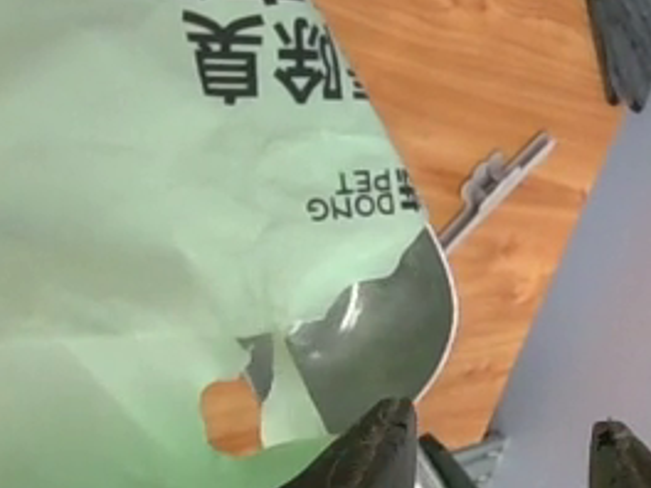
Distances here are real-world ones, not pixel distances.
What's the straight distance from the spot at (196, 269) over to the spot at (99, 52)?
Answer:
My estimate is 5.6 cm.
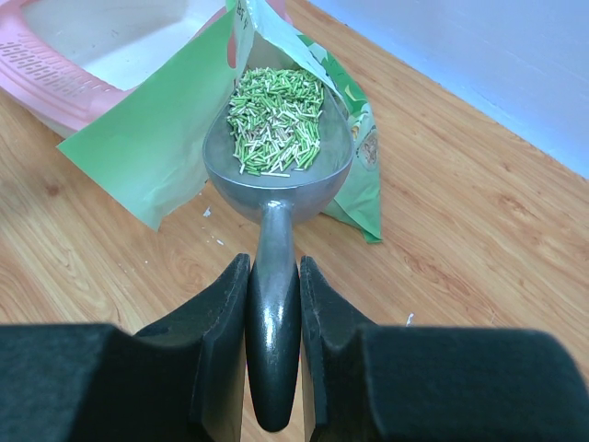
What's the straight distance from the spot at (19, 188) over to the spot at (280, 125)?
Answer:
My estimate is 34.2 cm.
